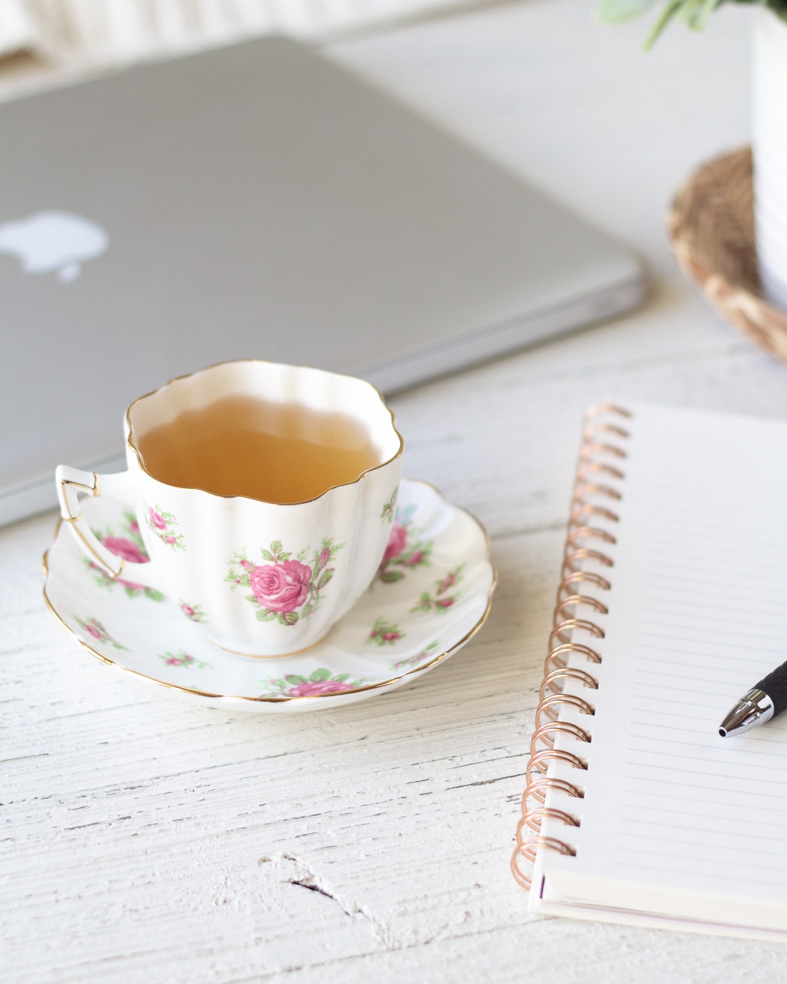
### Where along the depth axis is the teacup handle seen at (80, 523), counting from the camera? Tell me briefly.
Around 468 millimeters.

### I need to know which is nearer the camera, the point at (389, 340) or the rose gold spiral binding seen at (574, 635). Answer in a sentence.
The rose gold spiral binding seen at (574, 635) is closer.

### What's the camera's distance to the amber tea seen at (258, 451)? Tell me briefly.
Maybe 484 millimeters.

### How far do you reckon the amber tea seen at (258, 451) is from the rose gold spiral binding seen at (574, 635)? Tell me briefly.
~113 millimeters

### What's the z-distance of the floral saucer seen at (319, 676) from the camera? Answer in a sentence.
I'd say 463 millimeters.

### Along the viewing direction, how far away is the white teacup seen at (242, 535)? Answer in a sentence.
It's about 440 millimeters away.

